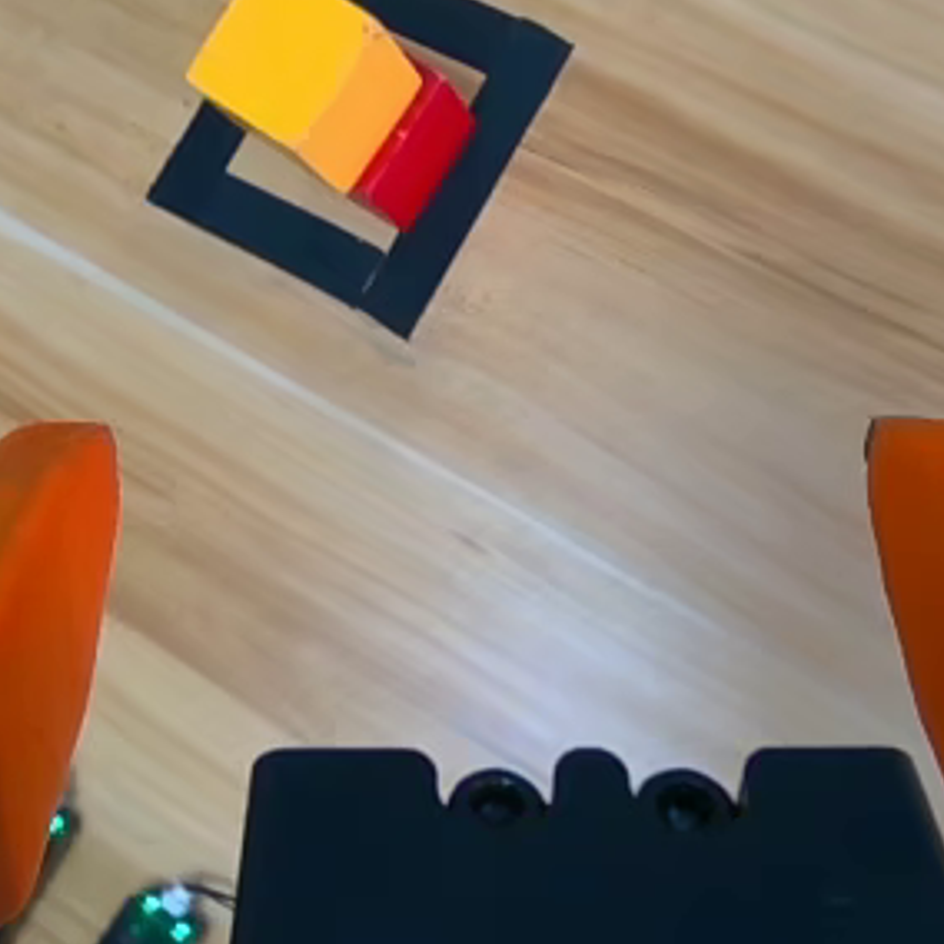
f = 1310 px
- The yellow cube seen at (297,64) lands on which side, right or left, if the image is flipped top-to-bottom?
= left
- Placing a thin print of this photo face up on a lightbox and looking down, which side would the yellow cube seen at (297,64) appear on: left or right?
= left
